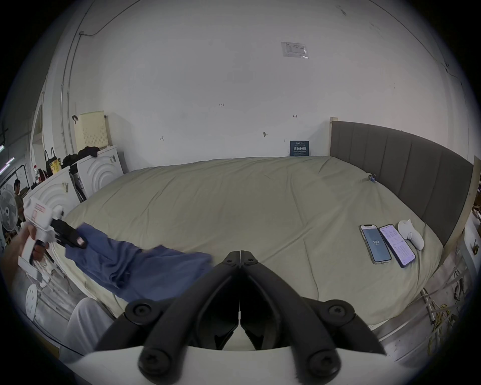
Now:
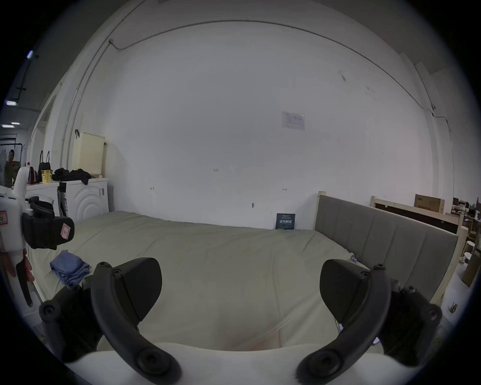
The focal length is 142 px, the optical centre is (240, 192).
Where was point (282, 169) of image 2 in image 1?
[289, 96]
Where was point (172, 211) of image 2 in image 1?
[184, 155]
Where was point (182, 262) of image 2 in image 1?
[199, 190]
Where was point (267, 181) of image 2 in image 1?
[276, 109]
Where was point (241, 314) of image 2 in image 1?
[262, 224]
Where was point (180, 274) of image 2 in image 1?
[198, 199]
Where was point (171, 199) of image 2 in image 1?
[181, 143]
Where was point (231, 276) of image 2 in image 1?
[249, 192]
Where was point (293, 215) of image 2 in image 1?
[307, 142]
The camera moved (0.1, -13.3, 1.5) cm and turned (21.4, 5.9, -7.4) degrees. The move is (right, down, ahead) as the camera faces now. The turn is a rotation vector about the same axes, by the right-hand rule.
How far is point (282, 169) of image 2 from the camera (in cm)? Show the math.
Match in image 1: (289, 96)
Lens distortion: too large to triangulate
Depth ≈ 119.8 cm
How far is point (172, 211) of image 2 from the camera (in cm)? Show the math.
Match in image 1: (184, 155)
Lens distortion: too large to triangulate
Depth ≈ 124.2 cm
